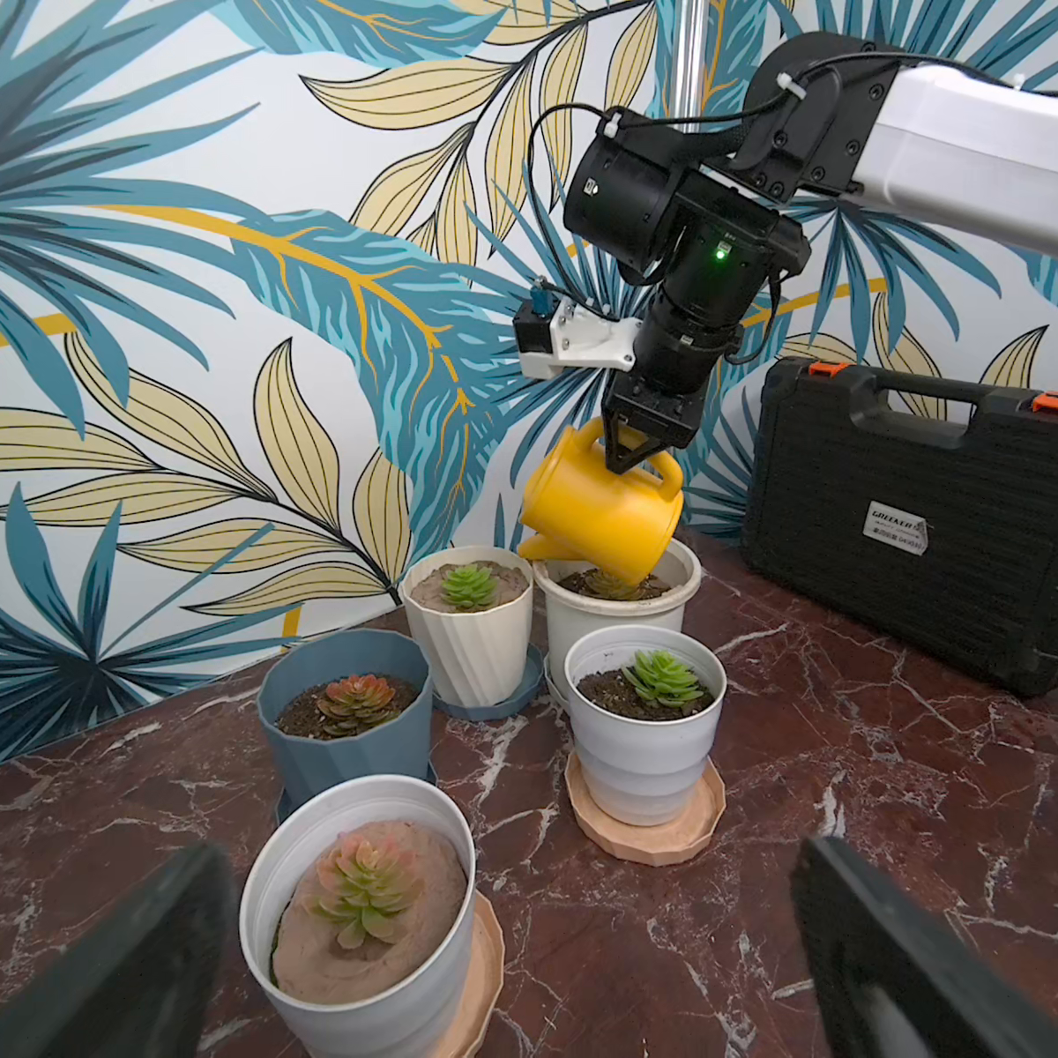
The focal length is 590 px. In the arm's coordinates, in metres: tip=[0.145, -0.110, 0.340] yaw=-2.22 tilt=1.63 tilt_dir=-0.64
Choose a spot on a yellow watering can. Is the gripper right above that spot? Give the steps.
Yellow watering can: pixel (602, 516)
Going straight down, the gripper lands: below the image
Error right in the image ≈ 0.076 m
Error up in the image ≈ 0.396 m
Image right, in the arm's axes = (cos(yaw), sin(yaw)) = (cos(-2.22), sin(-2.22)) = (-0.605, -0.797)
Image up, in the arm's axes = (-sin(yaw), cos(yaw)) = (0.797, -0.605)
Move = error right · image right + error up · image up = 0.076 · (-0.605, -0.797) + 0.396 · (0.797, -0.605) = (0.270, -0.300) m
New position = tip + move = (0.145, -0.110) + (0.270, -0.300) = (0.415, -0.410) m
Length of the move = √(0.270² + (-0.300)²) = 0.404 m
Lined up (within 0.02 m)? 0.404 ≥ 0.02, so no
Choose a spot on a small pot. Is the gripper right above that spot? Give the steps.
Small pot: pixel (644, 758)
Going straight down, the gripper lands: below the image
Error right in the image ≈ 0.100 m
Error up in the image ≈ 0.278 m
Image right, in the arm's axes = (cos(yaw), sin(yaw)) = (cos(-2.22), sin(-2.22)) = (-0.605, -0.797)
Image up, in the arm's axes = (-sin(yaw), cos(yaw)) = (0.797, -0.605)
Move = error right · image right + error up · image up = 0.100 · (-0.605, -0.797) + 0.278 · (0.797, -0.605) = (0.161, -0.248) m
New position = tip + move = (0.145, -0.110) + (0.161, -0.248) = (0.306, -0.358) m
Length of the move = √(0.161² + (-0.248)²) = 0.296 m
Lined up (within 0.02 m)? 0.296 ≥ 0.02, so no
